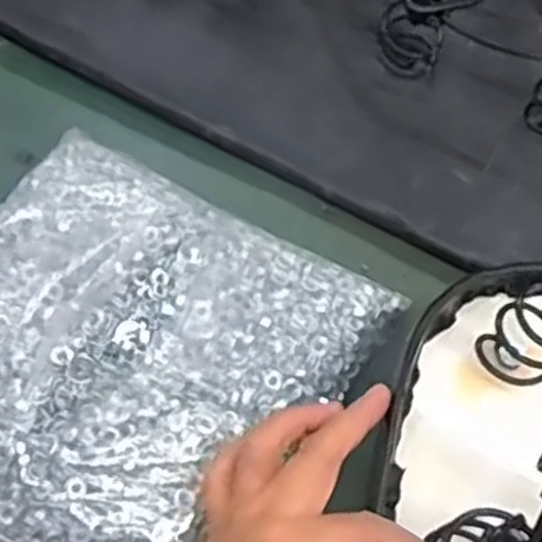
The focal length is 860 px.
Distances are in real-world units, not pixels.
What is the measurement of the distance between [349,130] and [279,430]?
0.854ft

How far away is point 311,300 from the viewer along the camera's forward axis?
1.684ft

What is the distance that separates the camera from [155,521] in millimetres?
446

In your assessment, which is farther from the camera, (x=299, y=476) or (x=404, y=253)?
(x=404, y=253)

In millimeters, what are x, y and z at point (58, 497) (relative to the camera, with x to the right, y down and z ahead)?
(-114, 122, 450)

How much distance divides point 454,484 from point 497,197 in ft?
0.74

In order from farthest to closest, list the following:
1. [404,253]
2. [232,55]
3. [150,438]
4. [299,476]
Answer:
[232,55] → [404,253] → [150,438] → [299,476]

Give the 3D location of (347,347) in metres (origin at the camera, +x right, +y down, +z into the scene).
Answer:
(0.046, 0.046, 0.511)

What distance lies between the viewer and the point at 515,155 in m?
0.60

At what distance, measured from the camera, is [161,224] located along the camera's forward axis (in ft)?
1.73

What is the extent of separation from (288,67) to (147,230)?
180 mm

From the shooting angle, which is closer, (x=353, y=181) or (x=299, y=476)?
(x=299, y=476)

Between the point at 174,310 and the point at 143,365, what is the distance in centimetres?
4.4

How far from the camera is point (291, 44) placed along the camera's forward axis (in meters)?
0.63

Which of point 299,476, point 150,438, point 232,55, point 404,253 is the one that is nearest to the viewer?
point 299,476

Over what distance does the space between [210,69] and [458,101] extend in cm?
17.6

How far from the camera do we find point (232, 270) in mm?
516

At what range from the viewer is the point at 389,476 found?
16.38 inches

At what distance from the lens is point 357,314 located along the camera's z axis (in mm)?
522

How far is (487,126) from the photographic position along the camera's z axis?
0.61 metres

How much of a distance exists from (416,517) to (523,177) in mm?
273

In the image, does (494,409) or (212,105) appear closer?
(494,409)

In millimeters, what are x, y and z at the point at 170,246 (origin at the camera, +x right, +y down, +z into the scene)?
(-61, -14, 520)
